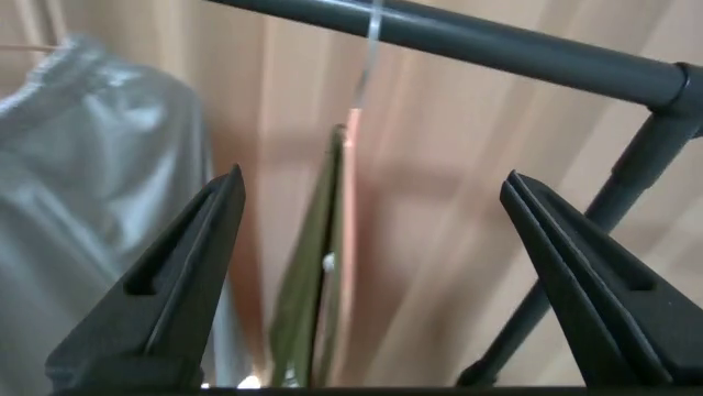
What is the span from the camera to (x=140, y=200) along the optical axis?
37.7cm

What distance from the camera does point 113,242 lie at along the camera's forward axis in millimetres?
370

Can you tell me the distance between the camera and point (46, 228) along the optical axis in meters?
0.322

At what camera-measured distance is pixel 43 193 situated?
315 mm

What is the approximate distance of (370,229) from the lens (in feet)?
2.188

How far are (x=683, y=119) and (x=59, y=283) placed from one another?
51.0 centimetres

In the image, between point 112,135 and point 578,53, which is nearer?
point 578,53

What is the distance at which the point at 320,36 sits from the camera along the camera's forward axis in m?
0.462

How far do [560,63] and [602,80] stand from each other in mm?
27

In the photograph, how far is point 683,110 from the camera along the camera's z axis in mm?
204

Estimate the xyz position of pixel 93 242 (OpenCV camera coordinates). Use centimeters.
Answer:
(-25.9, 4.5, 35.6)

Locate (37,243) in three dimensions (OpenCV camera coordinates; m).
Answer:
(-0.283, 0.042, 0.319)

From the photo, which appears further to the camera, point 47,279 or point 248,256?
point 248,256

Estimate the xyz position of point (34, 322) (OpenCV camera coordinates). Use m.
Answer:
(-0.299, 0.118, 0.333)

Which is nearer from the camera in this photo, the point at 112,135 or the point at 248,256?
the point at 112,135

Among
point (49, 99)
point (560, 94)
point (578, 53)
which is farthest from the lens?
point (560, 94)

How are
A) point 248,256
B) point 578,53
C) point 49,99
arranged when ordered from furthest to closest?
point 248,256 → point 49,99 → point 578,53

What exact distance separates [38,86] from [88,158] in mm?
72

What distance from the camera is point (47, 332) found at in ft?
1.135

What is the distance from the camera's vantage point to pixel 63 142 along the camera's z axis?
1.056ft

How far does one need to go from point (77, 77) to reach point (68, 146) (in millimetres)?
63

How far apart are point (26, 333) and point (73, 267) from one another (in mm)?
66

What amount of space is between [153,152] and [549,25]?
486 millimetres
